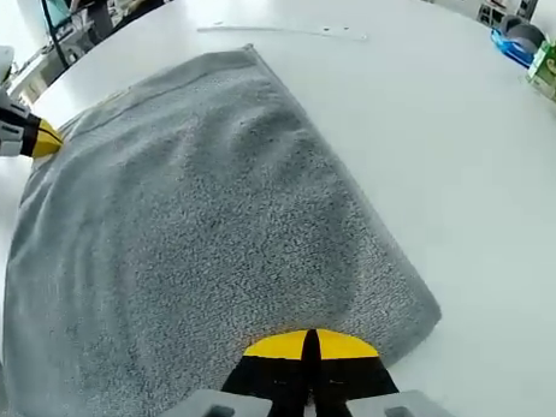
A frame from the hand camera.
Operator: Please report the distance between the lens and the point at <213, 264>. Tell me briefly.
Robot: The point at <213, 264> sits about 0.132 meters away.
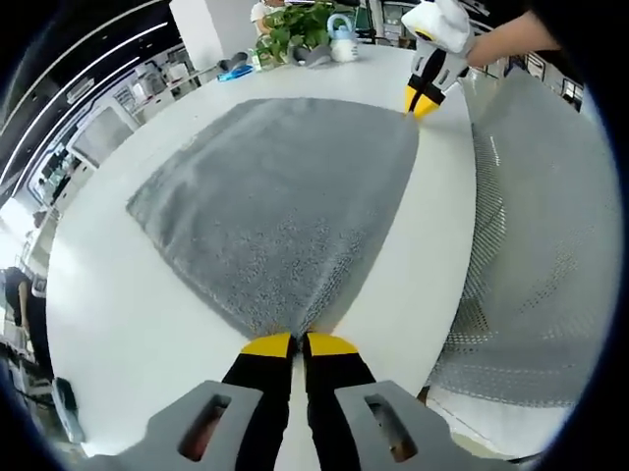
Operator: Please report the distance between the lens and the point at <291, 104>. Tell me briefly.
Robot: The point at <291, 104> sits about 0.315 meters away.
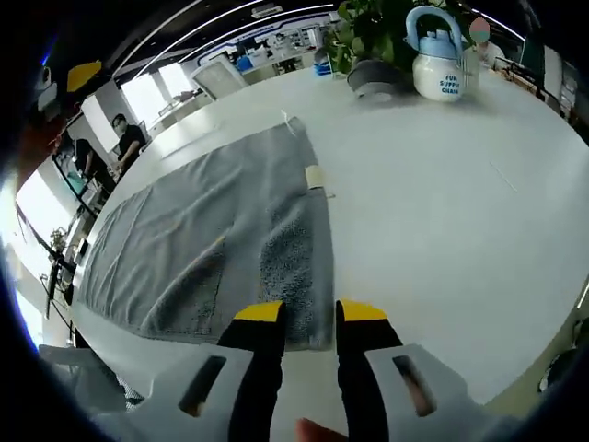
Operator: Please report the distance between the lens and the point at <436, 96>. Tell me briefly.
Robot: The point at <436, 96> sits about 0.253 meters away.
